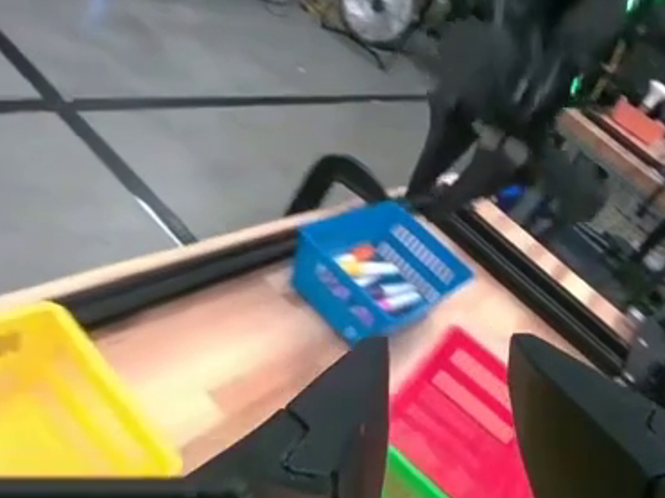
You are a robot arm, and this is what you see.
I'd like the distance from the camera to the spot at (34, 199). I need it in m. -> 1.708
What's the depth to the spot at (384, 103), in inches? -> 147.0
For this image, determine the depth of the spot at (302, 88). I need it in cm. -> 327.2
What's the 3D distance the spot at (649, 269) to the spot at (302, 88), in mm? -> 2053
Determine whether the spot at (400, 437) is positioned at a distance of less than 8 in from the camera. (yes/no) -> No.
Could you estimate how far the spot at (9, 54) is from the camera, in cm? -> 222.2
